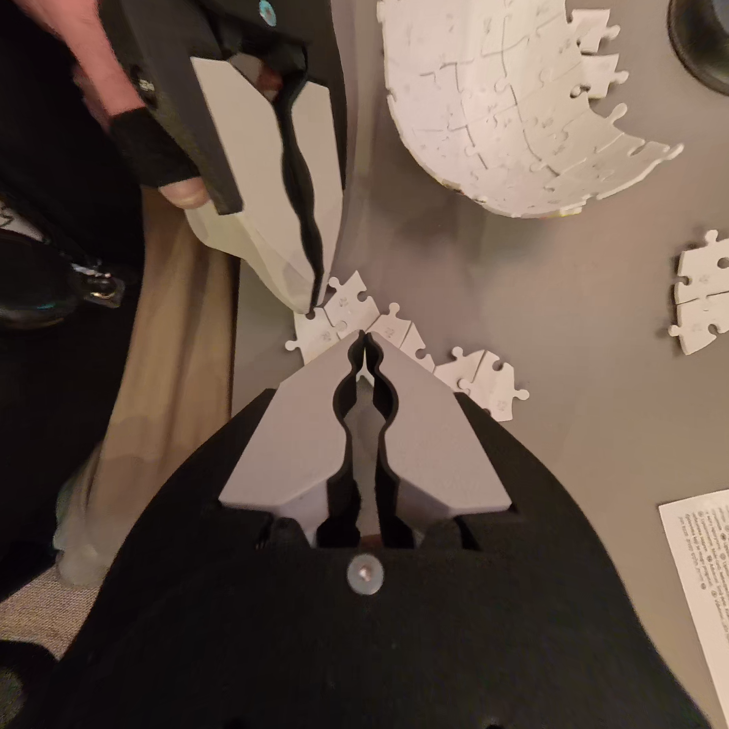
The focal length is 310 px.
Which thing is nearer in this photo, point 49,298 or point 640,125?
point 49,298

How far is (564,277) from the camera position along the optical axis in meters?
0.163

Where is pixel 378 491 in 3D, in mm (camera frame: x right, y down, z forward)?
(3, 32, 76)

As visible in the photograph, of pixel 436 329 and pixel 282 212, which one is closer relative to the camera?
pixel 282 212

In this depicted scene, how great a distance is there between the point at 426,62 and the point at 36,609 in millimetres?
1486

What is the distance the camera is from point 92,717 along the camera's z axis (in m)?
0.036

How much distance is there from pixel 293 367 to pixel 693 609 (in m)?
0.233

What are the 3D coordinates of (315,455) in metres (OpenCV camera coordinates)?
(-0.012, 0.022, 0.074)

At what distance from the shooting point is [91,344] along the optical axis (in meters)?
0.154

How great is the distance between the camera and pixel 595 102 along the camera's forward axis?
16.7 centimetres

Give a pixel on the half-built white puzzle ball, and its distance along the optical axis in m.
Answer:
(513, 98), 0.164 m

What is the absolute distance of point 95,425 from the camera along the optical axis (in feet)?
0.547

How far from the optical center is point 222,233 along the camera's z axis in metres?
0.134

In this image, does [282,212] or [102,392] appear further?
[102,392]

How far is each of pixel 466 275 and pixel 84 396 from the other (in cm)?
20.9

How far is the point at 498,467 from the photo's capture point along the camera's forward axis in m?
0.072

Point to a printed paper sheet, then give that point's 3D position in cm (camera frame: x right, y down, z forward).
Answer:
[702, 591], at (16.5, 11.1, 14.9)

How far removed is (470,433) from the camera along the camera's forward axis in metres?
0.081

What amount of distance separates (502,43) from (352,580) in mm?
236
